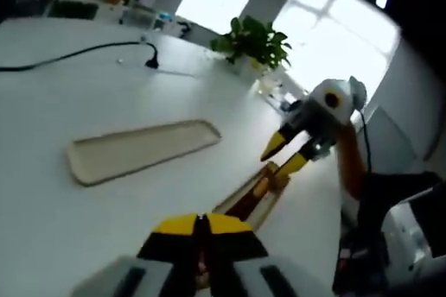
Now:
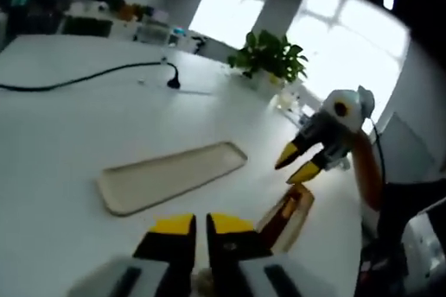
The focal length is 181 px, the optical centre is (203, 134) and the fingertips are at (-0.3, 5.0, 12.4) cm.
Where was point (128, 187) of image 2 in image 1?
[97, 159]
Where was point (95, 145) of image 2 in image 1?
[68, 119]
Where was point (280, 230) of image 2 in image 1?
[251, 210]
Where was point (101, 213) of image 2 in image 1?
[69, 183]
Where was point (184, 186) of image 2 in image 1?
[154, 159]
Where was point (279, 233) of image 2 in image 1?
[250, 213]
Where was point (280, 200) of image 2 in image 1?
[252, 178]
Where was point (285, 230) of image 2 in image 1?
[256, 209]
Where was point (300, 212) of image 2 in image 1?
[273, 192]
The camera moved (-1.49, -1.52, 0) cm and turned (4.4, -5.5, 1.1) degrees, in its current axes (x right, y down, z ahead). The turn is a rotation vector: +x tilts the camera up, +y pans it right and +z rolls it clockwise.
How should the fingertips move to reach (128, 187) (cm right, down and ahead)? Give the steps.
Same point in image 1: (97, 159)
Lens distortion: too large to triangulate
Depth ≈ 17.1 cm
Right of the camera ≈ -7.8 cm
Down from the camera ≈ 5.6 cm
From the fingertips = (right, down, depth) - fingertips = (-7.8, 5.6, 17.1) - (-0.3, 5.0, 12.4) = (-7.5, 0.6, 4.7) cm
Between the fingers? no
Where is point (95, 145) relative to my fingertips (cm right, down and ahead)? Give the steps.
Same point in image 1: (68, 119)
Lens distortion: too large to triangulate
Depth ≈ 19.5 cm
Right of the camera ≈ -13.3 cm
Down from the camera ≈ 1.4 cm
From the fingertips = (right, down, depth) - fingertips = (-13.3, 1.4, 19.5) - (-0.3, 5.0, 12.4) = (-13.0, -3.6, 7.1) cm
Between the fingers? no
